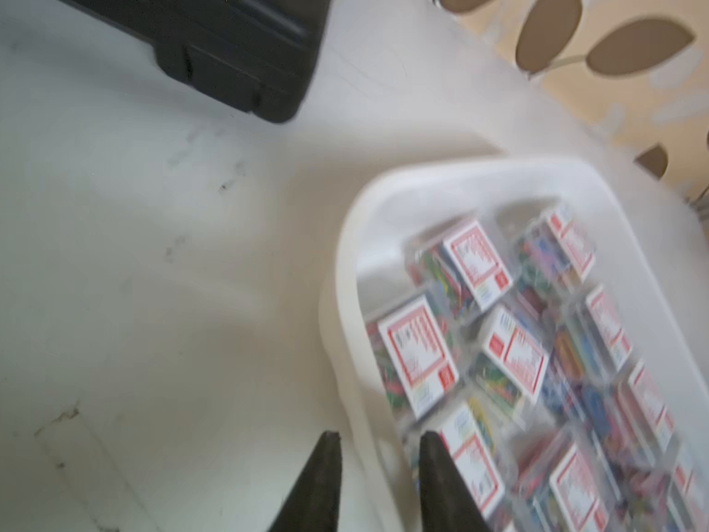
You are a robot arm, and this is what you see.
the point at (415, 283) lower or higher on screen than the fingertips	higher
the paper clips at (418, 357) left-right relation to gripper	right
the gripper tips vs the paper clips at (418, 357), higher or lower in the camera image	lower
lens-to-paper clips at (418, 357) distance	13.8 cm
